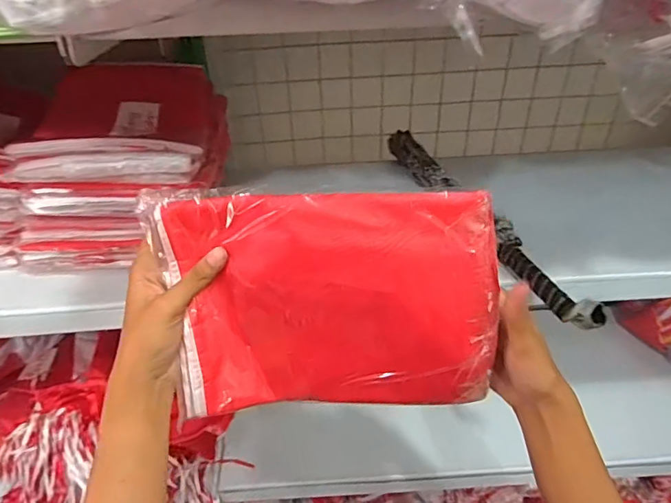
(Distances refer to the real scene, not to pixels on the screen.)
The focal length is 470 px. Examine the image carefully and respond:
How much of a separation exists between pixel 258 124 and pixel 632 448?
2.789 feet

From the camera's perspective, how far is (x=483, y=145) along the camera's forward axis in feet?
2.694

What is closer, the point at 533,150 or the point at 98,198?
the point at 98,198

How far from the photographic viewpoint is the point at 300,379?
397 millimetres

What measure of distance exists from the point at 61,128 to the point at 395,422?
63.4 centimetres

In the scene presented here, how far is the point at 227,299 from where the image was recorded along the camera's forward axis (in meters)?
0.370

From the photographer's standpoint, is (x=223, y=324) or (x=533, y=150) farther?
(x=533, y=150)

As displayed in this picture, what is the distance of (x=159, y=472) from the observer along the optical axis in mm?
346

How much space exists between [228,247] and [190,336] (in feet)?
0.248

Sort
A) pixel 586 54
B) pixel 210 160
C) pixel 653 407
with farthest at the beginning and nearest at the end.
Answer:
pixel 653 407, pixel 586 54, pixel 210 160

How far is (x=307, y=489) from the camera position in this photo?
0.732 m

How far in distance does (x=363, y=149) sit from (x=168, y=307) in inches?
21.61

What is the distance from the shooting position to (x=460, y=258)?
12.53 inches

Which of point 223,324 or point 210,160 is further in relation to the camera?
point 210,160

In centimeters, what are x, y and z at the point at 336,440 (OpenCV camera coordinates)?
(0.2, 30.8, 76.8)

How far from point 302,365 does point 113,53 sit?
0.542 metres

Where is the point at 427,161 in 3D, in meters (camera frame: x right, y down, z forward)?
(0.138, -0.135, 0.701)

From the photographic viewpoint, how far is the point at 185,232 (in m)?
0.349

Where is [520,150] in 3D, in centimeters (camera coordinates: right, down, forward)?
(32.7, -17.9, 83.3)

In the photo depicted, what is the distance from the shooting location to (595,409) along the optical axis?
863 mm

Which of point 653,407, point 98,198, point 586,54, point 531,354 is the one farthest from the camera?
point 653,407

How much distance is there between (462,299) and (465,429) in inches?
20.53

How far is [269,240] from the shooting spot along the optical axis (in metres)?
0.349
